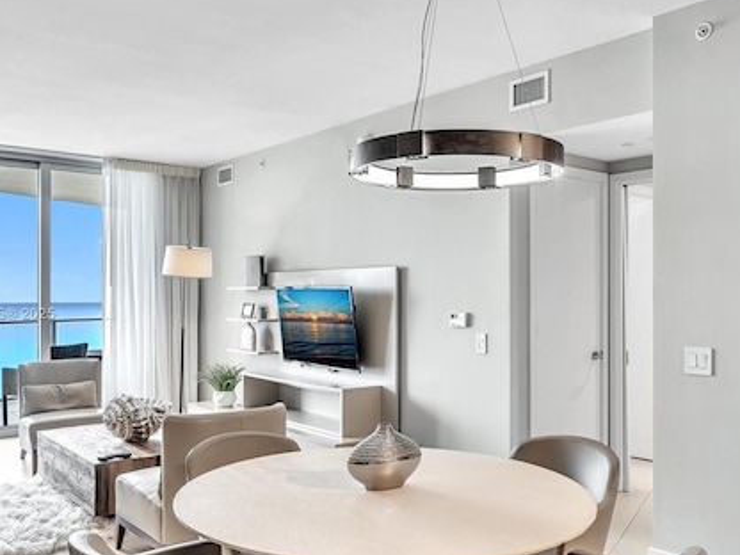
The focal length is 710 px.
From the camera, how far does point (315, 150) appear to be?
5944 mm

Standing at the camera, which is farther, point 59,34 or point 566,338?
point 566,338

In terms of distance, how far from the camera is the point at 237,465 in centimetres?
245

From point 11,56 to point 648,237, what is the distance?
450 centimetres

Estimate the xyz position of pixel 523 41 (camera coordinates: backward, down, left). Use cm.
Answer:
(-374, -122, -80)

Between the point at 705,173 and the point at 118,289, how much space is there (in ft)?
18.5

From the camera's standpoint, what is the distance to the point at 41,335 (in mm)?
6948

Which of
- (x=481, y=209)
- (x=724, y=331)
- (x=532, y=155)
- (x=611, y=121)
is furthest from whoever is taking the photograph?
(x=481, y=209)

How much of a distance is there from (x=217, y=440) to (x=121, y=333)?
4.76m

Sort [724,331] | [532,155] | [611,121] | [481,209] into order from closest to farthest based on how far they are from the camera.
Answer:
1. [532,155]
2. [724,331]
3. [611,121]
4. [481,209]

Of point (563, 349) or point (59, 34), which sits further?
point (563, 349)

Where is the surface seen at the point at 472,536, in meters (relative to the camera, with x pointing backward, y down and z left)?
(-1.72, 0.64, -0.25)

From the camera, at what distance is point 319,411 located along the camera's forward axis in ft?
19.1

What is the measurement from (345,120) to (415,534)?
165 inches

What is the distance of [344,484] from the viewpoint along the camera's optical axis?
220 cm

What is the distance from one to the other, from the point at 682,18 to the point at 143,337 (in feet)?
18.7

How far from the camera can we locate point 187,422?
3155 millimetres

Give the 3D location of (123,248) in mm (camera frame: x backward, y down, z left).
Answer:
(-7181, -282, 2437)

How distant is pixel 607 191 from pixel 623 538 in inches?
88.4

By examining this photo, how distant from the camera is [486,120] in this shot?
4.38 metres

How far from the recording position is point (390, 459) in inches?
82.3

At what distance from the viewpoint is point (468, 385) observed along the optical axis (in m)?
4.51

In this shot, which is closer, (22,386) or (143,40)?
(143,40)
